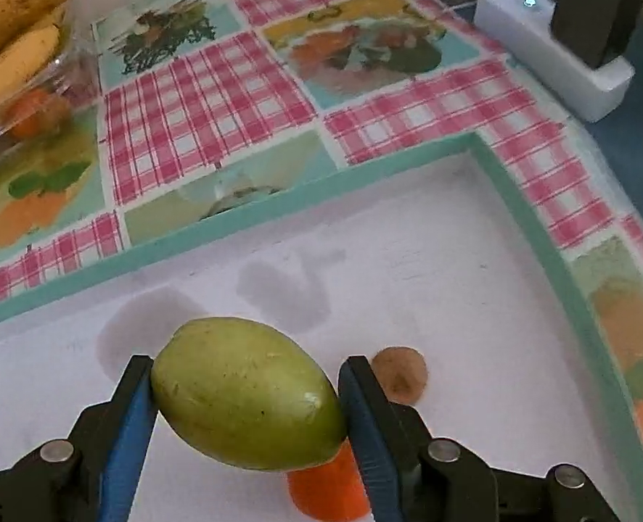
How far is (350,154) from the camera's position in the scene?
22.6 cm

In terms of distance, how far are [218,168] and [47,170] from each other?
0.418ft

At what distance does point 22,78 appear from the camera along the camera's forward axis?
228 millimetres

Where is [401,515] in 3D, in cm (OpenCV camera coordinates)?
(1.6, 4.5, 7.0)

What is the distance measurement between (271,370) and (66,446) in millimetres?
50

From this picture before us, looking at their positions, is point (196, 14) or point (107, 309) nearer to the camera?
point (107, 309)

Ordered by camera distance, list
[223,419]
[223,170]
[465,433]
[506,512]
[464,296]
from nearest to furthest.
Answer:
[506,512] → [223,419] → [465,433] → [464,296] → [223,170]

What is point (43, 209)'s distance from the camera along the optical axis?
234mm

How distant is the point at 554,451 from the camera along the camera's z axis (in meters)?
0.158

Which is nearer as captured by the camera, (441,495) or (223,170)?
(441,495)

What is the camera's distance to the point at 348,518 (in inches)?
5.33

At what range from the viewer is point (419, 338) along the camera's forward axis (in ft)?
0.609

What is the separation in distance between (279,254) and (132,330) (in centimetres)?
8.0

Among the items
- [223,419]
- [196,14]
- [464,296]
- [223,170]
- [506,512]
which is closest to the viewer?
[506,512]

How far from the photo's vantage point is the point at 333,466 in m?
0.139

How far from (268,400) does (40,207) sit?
8.68 inches

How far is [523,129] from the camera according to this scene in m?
0.224

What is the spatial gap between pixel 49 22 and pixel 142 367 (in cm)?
28.1

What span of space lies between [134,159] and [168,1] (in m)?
0.193

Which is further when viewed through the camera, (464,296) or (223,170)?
(223,170)

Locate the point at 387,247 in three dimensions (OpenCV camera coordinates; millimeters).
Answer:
(31, -6, 205)

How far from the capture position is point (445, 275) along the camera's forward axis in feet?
0.645

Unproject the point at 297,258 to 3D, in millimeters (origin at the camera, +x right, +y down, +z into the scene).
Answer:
(-11, -1, 207)
